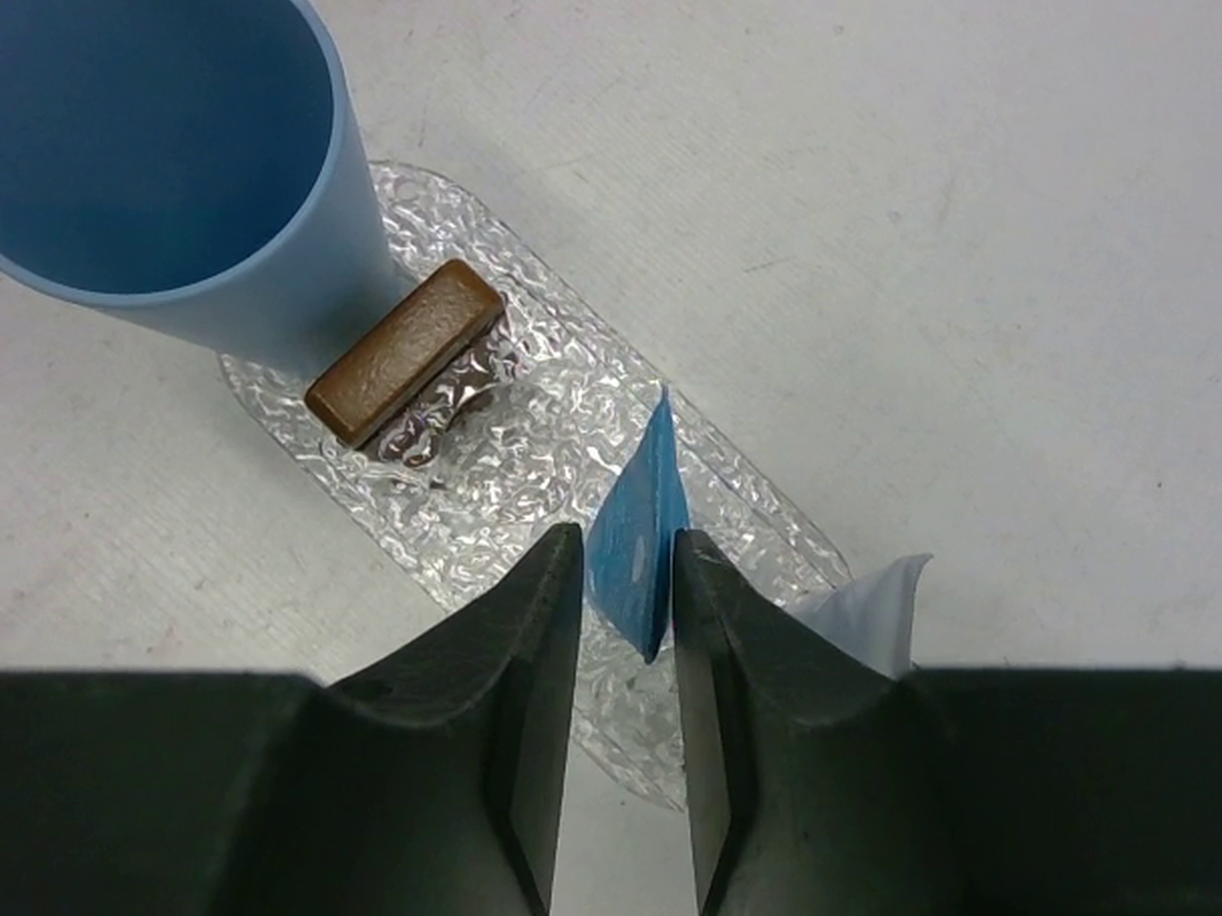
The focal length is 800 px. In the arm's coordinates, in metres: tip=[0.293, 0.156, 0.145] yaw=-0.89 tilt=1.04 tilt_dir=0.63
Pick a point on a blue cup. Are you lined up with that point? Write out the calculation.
Blue cup: pixel (190, 198)
Spot straight below the gripper: (624, 547)
Gap right in the image ≈ -0.131 m
Gap up in the image ≈ 0.110 m
Image right, in the arm's axes = (cos(yaw), sin(yaw)) = (cos(-0.89), sin(-0.89)) = (0.629, -0.777)
Image up, in the arm's axes = (-sin(yaw), cos(yaw)) = (0.777, 0.629)
Move = gap right · image right + gap up · image up = -0.131 · (0.629, -0.777) + 0.110 · (0.777, 0.629) = (0.003, 0.171) m
Goal = tip + move = (0.293, 0.156) + (0.003, 0.171) = (0.296, 0.327) m
Distance to move = √(0.003² + 0.171²) = 0.171 m
Lined up (within 0.02 m)? 0.171 ≥ 0.02, so no
